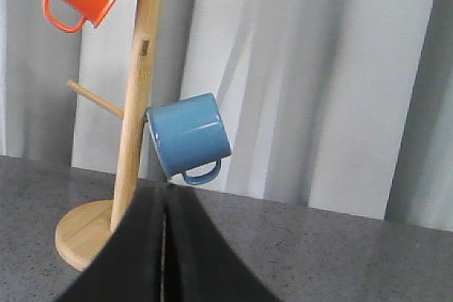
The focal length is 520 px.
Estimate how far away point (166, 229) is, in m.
0.094
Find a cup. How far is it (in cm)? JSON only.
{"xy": [186, 126], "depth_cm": 49.3}
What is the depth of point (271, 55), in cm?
63.7
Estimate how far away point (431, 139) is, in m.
0.655
